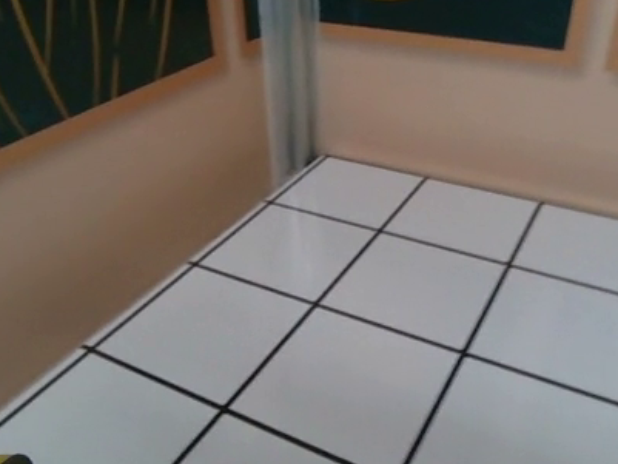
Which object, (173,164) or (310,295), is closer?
(310,295)

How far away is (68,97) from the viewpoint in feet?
1.263

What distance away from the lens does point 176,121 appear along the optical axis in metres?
0.469

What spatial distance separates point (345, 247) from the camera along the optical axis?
0.451m

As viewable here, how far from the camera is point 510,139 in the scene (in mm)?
517

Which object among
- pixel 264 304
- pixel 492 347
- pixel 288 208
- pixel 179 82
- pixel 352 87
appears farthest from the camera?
pixel 352 87

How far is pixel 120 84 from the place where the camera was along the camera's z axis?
1.380ft

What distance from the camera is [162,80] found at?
0.454 meters

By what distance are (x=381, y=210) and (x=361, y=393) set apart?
0.653 feet

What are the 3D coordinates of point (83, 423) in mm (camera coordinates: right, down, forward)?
(-118, 101, 318)

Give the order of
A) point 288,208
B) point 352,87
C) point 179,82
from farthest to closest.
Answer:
point 352,87, point 288,208, point 179,82

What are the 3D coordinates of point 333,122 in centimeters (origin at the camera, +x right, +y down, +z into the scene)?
(2.4, -10.5, 59.5)

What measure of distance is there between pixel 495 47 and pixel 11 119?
14.00 inches

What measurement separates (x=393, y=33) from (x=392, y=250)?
200mm

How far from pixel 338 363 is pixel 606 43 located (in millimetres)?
310

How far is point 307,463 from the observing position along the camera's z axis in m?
0.290

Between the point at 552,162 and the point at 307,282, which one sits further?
the point at 552,162

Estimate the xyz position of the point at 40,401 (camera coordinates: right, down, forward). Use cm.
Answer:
(-14.7, 9.3, 33.2)

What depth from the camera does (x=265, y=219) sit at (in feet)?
1.604

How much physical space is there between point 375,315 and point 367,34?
27.3 centimetres

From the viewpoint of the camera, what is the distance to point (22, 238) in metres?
0.365

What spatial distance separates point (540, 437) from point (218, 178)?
0.333 metres

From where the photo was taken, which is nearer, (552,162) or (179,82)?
(179,82)
